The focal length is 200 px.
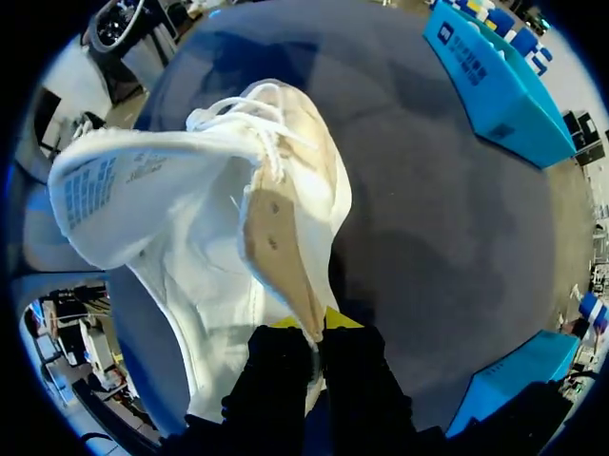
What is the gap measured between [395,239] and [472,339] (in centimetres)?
21.0

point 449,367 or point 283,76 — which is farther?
point 283,76

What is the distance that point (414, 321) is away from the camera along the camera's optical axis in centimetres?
20.4

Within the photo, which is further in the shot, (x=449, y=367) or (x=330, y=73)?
(x=330, y=73)

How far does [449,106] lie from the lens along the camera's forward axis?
0.236 m

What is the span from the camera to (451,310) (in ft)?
0.675

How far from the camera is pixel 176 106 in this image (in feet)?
0.752

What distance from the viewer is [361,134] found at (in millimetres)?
225

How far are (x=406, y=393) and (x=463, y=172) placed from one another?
0.328 meters

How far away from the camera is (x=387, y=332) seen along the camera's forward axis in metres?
0.203

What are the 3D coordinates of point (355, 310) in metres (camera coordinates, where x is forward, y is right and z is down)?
(0.206, 0.041, 0.084)

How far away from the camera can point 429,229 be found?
0.215 meters

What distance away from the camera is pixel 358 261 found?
8.29 inches

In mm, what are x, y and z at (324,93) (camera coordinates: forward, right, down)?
(231, 10, -197)

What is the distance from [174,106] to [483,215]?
20.90 inches

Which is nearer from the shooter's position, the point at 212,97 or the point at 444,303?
the point at 444,303

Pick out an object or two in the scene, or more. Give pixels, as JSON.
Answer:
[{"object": "shoe", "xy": [182, 210]}]

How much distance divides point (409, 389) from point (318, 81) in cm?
46.3
